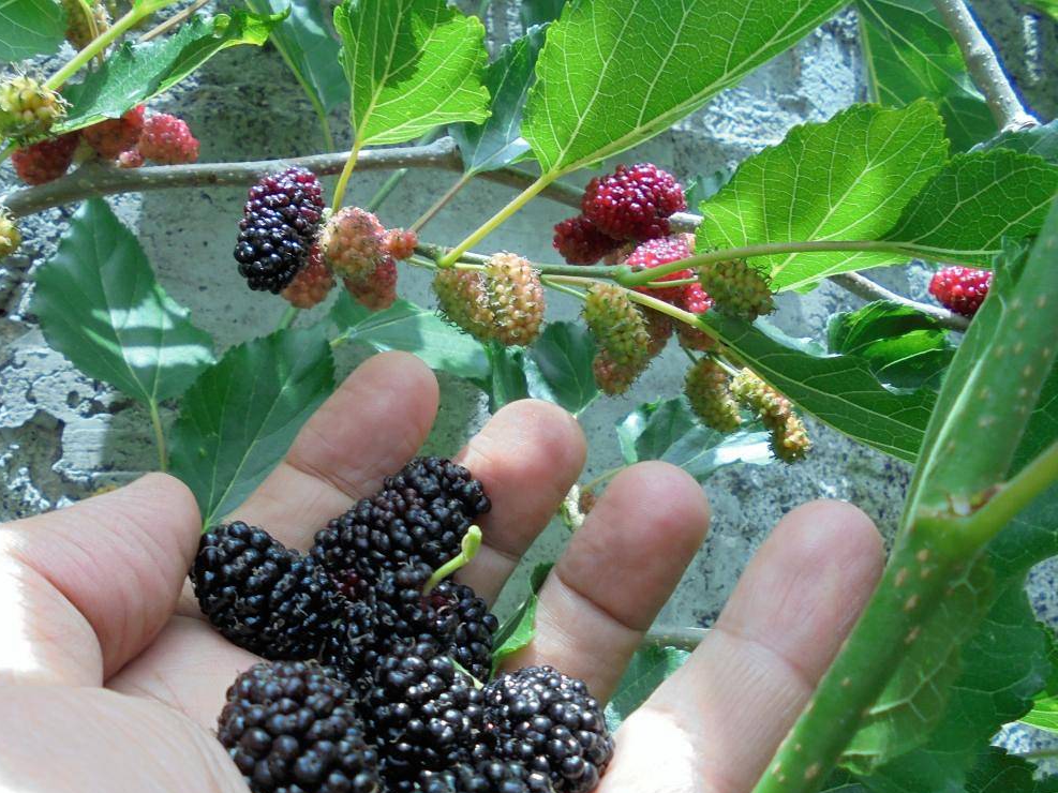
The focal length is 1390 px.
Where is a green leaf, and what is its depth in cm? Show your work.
Location: (828, 191)
Endpoints: (699, 250), (941, 129)
Span in pixels = √((941 − 699)² + (250 − 129)²) = 271 px
Real span ≈ 4.5 cm
Depth = focal length × real span ÷ span in pixels = 1390 × 4.5 ÷ 271 = 23.1 cm
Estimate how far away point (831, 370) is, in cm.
24.0
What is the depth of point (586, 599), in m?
0.274
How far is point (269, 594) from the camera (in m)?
0.247
